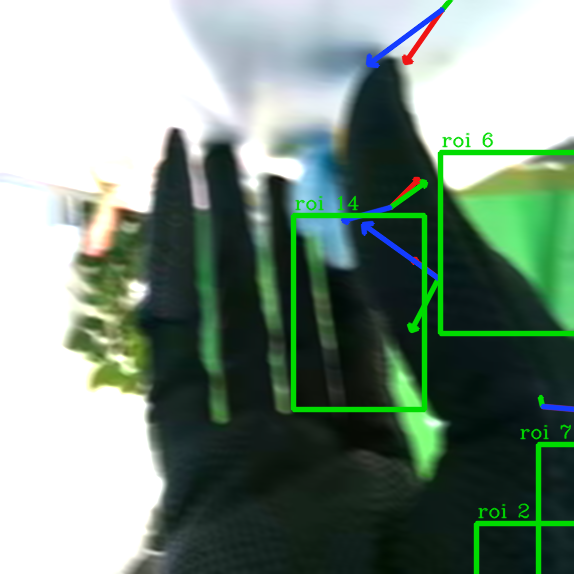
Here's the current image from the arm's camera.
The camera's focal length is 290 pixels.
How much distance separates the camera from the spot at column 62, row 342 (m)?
I'd say 2.5 m.

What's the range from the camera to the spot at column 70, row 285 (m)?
It's 2.5 m away.

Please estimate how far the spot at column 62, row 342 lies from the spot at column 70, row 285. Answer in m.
Somewhere around 0.3 m.

